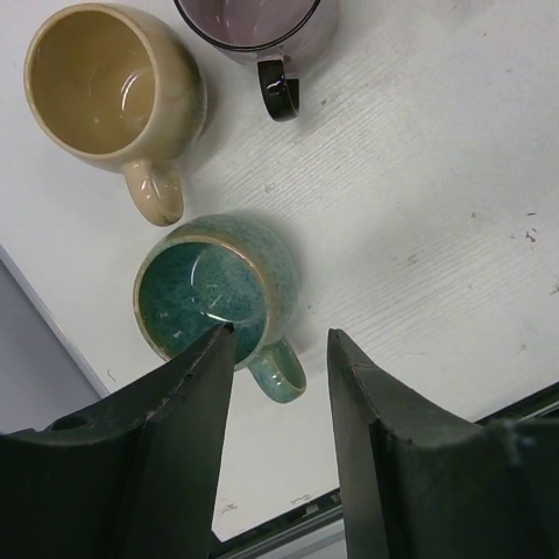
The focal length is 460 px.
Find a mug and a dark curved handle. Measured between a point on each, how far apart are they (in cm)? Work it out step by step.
Mug: pixel (115, 87), depth: about 32.4 cm
Dark curved handle: pixel (278, 90), depth: about 25.6 cm
Gap across the image: about 12.3 cm
Depth gap = 32.4 - 25.6 = 6.8 cm
Straight-line distance = sqrt(gap across the image^2 + depth gap^2) = sqrt(12.3^2 + 6.8^2) = 14.1 cm
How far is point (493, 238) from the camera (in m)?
0.33
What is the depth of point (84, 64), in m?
0.29
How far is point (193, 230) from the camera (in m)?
0.28
